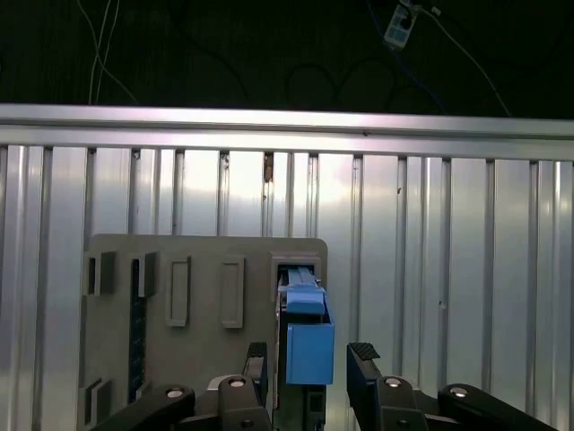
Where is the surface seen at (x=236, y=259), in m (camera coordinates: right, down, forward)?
(-0.041, 0.033, 0.299)

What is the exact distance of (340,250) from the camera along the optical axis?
0.316 metres

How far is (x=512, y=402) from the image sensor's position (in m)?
0.311

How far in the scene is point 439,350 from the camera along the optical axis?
31.4 cm

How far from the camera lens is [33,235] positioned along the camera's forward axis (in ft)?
1.033

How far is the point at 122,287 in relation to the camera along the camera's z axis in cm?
30.5

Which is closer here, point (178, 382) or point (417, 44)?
point (178, 382)

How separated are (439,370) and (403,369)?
32mm

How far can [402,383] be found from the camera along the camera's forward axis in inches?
4.49

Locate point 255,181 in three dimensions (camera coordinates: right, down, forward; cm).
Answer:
(-2.7, -3.5, 31.7)

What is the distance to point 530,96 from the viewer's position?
1.164 meters

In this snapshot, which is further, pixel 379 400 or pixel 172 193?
pixel 172 193

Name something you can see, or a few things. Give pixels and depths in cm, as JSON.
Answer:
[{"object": "tabletop", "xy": [448, 270], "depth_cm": 31.8}, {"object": "holder", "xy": [198, 270], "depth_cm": 30.6}]

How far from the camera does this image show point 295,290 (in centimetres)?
16.4

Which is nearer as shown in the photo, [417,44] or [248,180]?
[248,180]

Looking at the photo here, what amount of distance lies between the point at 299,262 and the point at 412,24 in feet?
3.892

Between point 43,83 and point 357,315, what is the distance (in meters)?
1.316

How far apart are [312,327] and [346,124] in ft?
0.697
